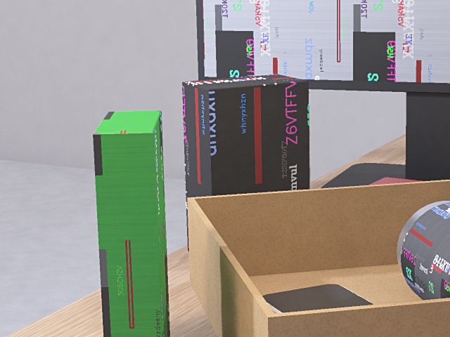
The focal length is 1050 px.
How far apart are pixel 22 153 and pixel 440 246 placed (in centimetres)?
419.3

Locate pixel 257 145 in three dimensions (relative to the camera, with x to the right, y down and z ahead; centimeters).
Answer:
(2.9, -2.0, 93.5)

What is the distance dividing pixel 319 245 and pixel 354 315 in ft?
1.00

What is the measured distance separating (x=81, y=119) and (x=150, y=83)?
1.350 feet

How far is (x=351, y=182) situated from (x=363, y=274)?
0.32 meters

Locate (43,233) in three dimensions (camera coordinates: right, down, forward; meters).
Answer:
(-0.617, 0.222, 3.587)

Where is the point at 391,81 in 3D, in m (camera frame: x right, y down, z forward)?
(0.190, -0.099, 1.201)

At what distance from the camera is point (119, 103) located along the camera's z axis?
14.627 feet

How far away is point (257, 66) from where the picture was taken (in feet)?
4.14

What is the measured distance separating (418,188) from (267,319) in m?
0.36

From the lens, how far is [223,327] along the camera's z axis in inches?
29.33

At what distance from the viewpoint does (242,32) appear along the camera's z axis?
4.133 ft

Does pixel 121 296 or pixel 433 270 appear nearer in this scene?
pixel 121 296

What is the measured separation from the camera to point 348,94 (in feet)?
12.81

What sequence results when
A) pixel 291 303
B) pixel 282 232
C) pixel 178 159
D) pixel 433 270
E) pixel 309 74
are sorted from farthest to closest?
pixel 178 159, pixel 309 74, pixel 282 232, pixel 291 303, pixel 433 270

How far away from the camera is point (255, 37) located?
1.25 m

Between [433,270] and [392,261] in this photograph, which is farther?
[392,261]

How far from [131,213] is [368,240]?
32.2 cm

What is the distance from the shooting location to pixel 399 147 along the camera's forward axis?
1464 mm

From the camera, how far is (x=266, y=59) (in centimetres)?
125.5

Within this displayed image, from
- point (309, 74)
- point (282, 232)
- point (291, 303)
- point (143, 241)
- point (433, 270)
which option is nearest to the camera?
point (143, 241)

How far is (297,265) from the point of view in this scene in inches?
35.84

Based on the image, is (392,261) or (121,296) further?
(392,261)
